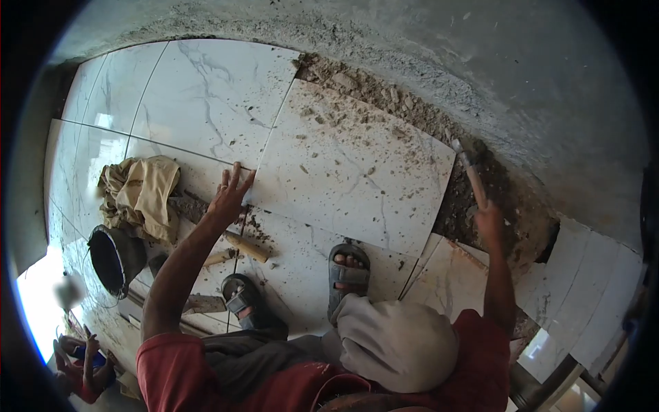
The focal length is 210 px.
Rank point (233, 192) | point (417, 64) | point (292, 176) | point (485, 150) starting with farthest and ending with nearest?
point (485, 150) > point (292, 176) > point (233, 192) > point (417, 64)

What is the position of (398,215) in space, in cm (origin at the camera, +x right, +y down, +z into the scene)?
(17.0, 0.2, 54.9)

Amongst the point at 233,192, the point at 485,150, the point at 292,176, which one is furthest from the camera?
the point at 485,150

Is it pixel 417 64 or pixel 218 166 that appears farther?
pixel 218 166

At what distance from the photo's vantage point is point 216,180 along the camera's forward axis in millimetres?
479

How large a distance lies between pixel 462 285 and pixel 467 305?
0.112 meters

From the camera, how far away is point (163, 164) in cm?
40.8

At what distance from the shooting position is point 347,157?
502 millimetres

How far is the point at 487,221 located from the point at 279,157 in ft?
1.759

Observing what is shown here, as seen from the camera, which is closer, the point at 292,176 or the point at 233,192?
the point at 233,192

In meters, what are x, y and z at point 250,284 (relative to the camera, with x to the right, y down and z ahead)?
(-0.244, 0.200, 0.548)

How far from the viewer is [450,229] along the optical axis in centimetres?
59.7

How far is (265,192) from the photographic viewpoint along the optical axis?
19.39 inches

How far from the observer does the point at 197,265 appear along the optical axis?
311mm

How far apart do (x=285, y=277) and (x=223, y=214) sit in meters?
0.256

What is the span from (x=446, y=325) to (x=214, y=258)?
54.4 cm

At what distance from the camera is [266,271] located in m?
0.552

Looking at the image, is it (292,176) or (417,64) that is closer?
(417,64)

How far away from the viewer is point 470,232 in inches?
25.15

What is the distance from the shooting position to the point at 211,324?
559 millimetres

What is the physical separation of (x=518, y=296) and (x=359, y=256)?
0.984 metres

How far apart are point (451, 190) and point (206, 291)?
0.824 metres

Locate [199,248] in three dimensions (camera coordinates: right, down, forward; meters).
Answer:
(-0.243, 0.061, 0.318)
